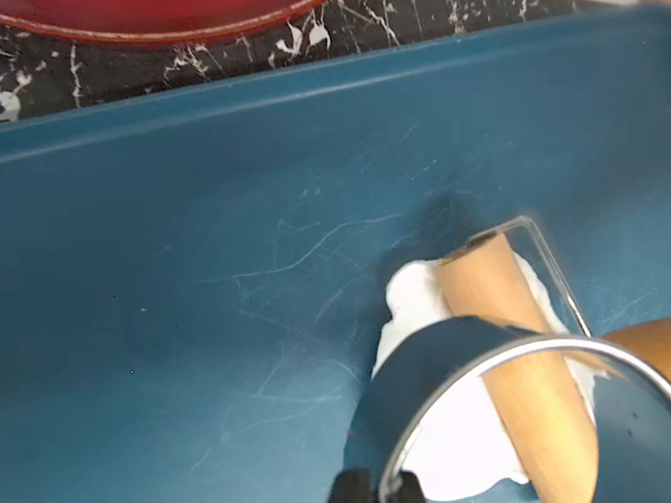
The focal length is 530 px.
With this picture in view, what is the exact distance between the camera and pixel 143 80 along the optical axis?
222 millimetres

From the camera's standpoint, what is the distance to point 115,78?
22.0 cm

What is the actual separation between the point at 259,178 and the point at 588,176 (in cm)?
15.1

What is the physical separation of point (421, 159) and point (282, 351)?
0.095 metres

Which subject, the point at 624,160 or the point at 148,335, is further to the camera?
the point at 624,160

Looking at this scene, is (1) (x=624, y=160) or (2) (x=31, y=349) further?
(1) (x=624, y=160)

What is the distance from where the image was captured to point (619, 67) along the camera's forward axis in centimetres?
24.6

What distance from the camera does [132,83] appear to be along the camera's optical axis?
0.221 m

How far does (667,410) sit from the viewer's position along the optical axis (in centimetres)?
11.1

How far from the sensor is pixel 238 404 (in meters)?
0.210

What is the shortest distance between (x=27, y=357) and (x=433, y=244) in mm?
157

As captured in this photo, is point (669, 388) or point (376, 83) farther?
point (376, 83)

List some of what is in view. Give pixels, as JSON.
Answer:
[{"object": "polished steel ring", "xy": [646, 475]}]

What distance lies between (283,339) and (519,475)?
10.7 centimetres

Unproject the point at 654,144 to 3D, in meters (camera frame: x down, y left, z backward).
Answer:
(-0.050, -0.157, -0.244)

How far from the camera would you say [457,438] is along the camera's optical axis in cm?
20.6

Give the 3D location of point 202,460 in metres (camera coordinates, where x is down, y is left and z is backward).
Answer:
(0.070, 0.048, -0.207)

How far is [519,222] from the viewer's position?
0.758ft
